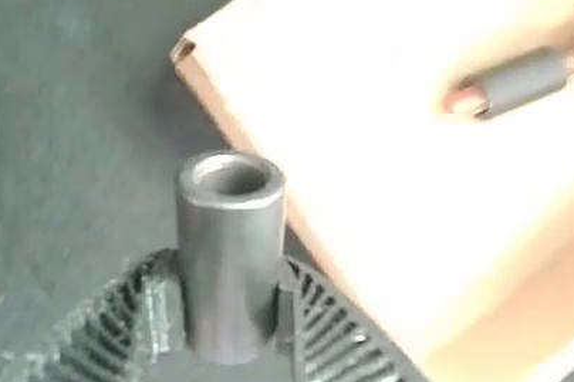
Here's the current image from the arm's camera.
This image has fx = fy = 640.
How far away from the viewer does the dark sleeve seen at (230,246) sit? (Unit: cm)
11.0 cm.

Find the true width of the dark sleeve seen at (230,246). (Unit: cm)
1.9 cm.

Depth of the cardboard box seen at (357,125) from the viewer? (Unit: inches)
8.7 in.

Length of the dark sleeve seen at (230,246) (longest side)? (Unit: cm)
4.1 cm.

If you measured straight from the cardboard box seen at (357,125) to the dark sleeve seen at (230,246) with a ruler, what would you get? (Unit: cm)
12.3 cm.

